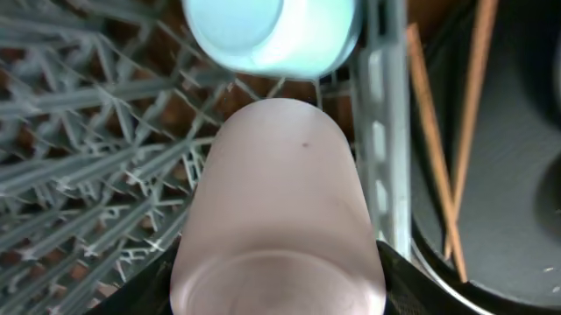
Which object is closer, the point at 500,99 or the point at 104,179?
the point at 500,99

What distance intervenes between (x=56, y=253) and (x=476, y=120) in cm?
43.2

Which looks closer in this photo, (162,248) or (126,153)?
(162,248)

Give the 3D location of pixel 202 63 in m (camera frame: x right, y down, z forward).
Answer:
(-0.064, -0.078, 0.232)

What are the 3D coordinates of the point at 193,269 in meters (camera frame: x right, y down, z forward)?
(-0.022, 0.028, 0.071)

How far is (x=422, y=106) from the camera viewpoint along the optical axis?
8.28 inches

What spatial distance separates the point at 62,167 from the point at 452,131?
1.092 feet

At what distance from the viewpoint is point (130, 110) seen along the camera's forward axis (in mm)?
249

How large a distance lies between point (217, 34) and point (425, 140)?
7.00 inches

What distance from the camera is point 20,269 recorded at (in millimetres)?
307

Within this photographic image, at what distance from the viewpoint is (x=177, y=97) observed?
0.244m

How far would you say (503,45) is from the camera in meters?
0.212

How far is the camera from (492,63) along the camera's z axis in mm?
217

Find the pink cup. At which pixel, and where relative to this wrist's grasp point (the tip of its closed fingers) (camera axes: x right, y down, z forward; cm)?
(280, 192), offset (0.1, -2.4, -1.2)

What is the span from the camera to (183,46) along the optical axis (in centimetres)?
23.0

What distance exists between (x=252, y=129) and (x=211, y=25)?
4.7 cm

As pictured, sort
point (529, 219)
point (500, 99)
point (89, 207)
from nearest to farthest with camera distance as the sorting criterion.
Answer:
point (500, 99) < point (529, 219) < point (89, 207)

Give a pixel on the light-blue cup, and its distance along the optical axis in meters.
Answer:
[273,31], 0.113 meters

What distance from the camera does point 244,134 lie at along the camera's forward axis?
0.358 feet
